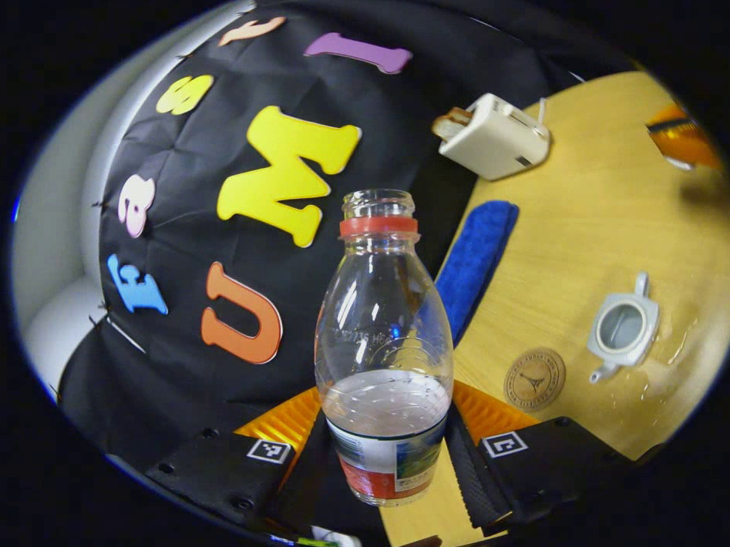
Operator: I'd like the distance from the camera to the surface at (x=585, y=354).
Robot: 6.2 in.
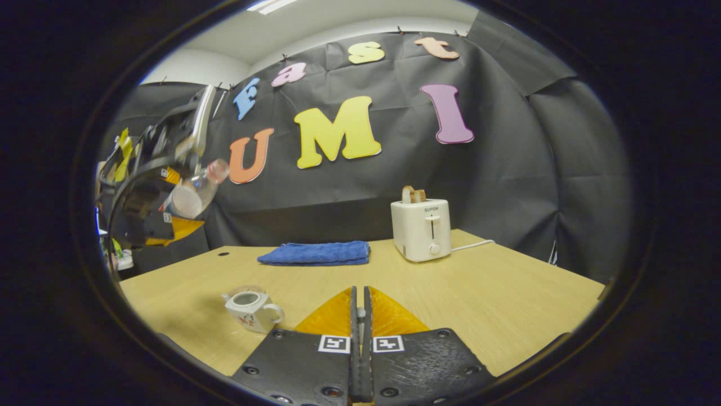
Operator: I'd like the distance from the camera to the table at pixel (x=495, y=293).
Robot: 8.1 in.
